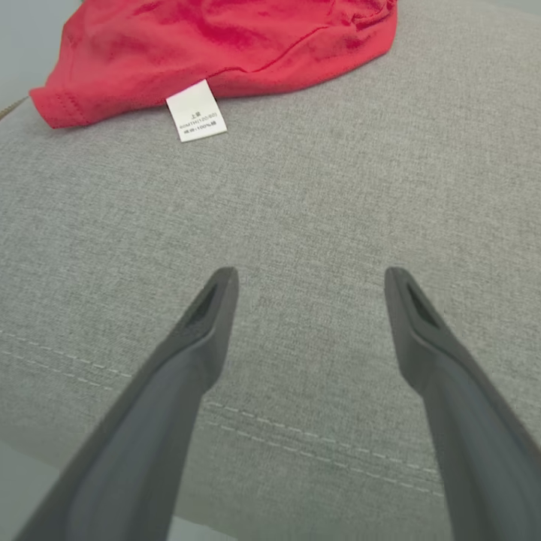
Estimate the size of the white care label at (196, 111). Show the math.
Physical size ≈ 2.6 cm
Edges: (174, 120), (217, 104)
Apparent size = √((217 − 174)² + (120 − 104)²) = 46 px
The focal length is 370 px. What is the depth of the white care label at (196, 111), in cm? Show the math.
Distance from the camera = focal length × physical size ÷ apparent size = 370 × 2.6 ÷ 46 = 20.9 cm
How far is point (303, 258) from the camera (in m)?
0.168
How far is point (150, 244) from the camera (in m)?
0.167
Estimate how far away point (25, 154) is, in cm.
19.6
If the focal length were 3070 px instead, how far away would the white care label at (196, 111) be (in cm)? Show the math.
Distance from the camera = focal length × physical size ÷ apparent size = 3070 × 2.6 ÷ 46 = 173.5 cm
